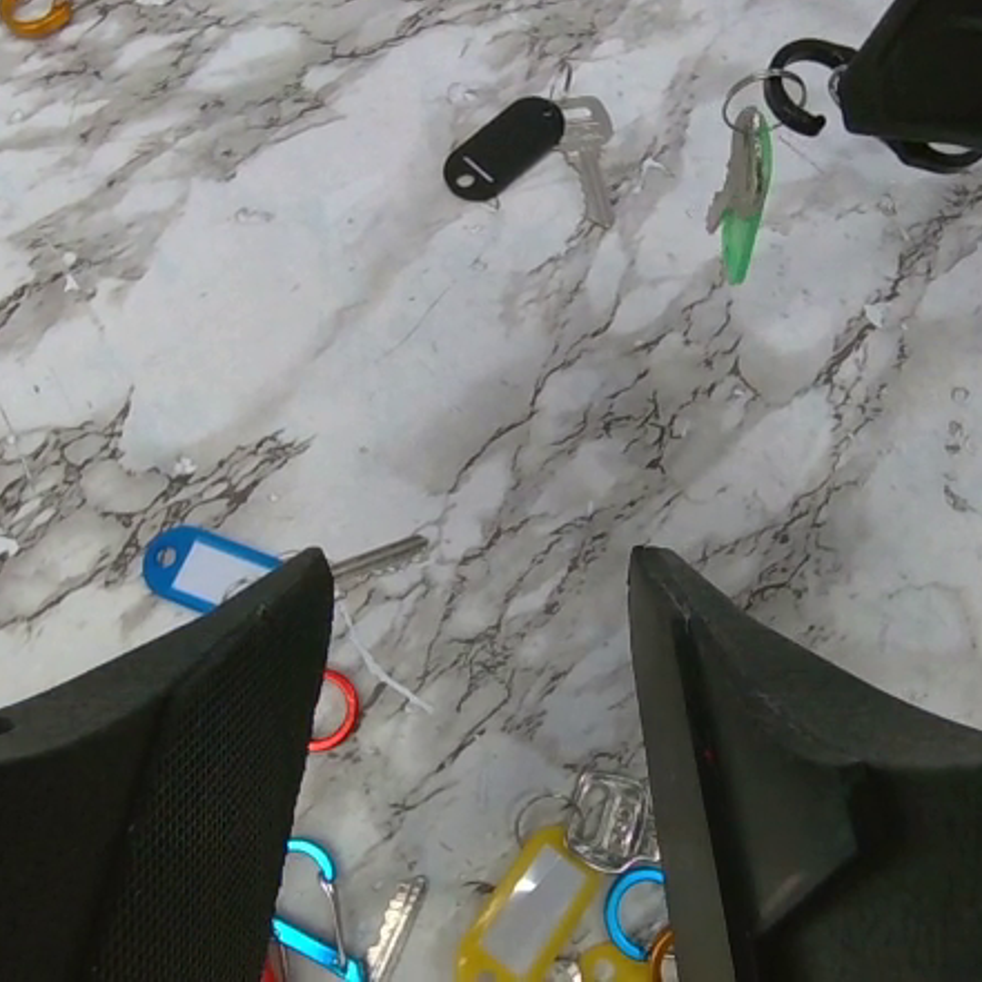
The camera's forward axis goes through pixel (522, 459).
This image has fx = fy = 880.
**What are the camera-frame x, y, z coordinates of the blue clip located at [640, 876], in metres? The axes are x right, y up, z forward.**
(0.031, -0.110, 0.229)

**where is the yellow tag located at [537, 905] relative to the camera? answer as x, y, z in metres, using x right, y up, z forward.**
(0.004, -0.115, 0.223)

